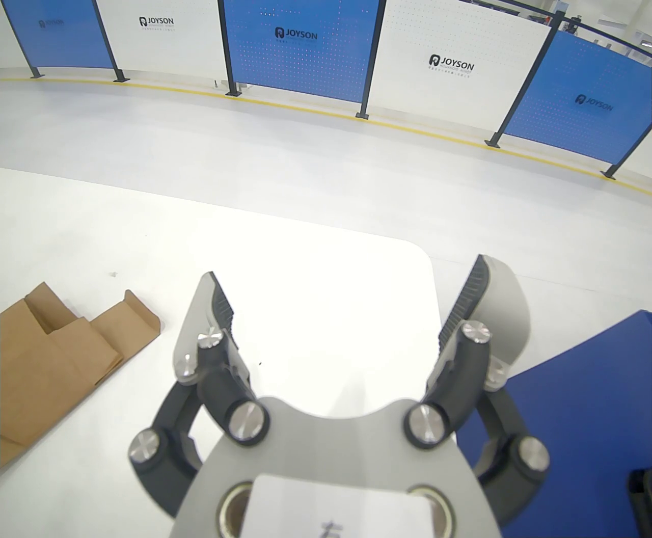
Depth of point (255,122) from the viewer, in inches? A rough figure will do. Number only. 92
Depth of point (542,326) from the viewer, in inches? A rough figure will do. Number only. 46
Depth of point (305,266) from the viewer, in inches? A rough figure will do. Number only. 15
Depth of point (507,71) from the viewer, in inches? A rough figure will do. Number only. 84
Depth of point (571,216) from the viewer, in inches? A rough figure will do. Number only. 74
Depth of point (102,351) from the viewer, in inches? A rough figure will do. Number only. 10
